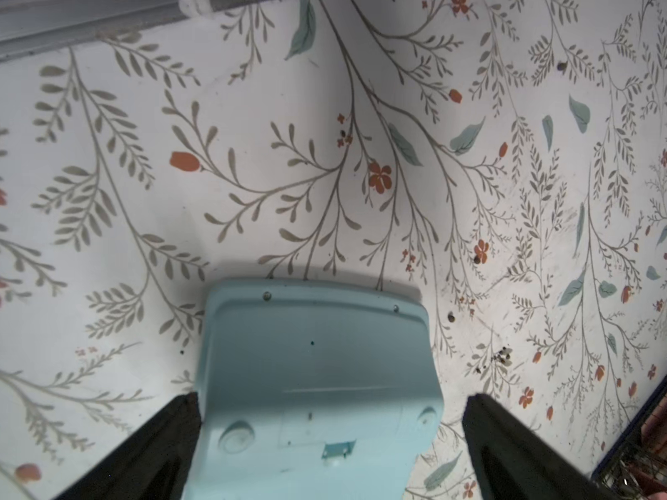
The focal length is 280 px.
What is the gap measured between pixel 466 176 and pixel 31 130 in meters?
0.205

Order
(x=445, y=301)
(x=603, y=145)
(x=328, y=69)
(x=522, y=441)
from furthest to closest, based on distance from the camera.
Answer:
1. (x=603, y=145)
2. (x=445, y=301)
3. (x=328, y=69)
4. (x=522, y=441)

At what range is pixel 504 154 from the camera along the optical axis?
0.189 m

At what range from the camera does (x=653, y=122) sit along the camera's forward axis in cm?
26.0

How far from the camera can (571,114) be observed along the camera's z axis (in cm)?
21.2

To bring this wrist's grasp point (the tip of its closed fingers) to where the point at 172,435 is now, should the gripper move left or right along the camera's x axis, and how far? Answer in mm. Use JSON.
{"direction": "left", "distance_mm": 45}

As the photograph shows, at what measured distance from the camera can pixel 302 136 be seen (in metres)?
0.133

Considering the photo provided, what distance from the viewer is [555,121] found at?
206mm

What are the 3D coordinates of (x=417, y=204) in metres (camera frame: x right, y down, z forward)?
(0.049, -0.025, 0.164)

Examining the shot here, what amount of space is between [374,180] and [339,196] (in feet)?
0.074

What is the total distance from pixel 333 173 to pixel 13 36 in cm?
12.2

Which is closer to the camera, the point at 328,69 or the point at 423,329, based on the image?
the point at 328,69

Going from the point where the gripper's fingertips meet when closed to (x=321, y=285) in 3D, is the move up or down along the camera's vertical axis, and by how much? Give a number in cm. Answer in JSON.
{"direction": "up", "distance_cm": 3.4}

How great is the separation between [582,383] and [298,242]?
0.294m

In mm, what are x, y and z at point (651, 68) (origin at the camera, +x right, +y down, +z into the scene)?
(276, -148, 249)

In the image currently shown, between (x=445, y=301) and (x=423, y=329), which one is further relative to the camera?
(x=445, y=301)

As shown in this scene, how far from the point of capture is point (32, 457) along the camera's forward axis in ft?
0.341

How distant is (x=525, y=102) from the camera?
0.628ft

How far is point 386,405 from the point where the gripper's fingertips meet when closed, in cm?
4.2

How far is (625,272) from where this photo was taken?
26.9 cm

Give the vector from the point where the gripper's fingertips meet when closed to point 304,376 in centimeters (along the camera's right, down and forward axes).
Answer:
(-1.0, -0.2, 2.1)

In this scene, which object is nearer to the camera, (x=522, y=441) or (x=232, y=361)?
(x=522, y=441)

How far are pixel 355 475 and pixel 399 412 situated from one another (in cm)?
3.7

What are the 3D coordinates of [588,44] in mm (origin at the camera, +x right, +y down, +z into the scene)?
(188, -143, 212)

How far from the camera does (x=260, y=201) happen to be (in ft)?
0.421

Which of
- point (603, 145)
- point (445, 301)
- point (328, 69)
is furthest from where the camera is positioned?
point (603, 145)

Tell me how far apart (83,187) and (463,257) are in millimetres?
197
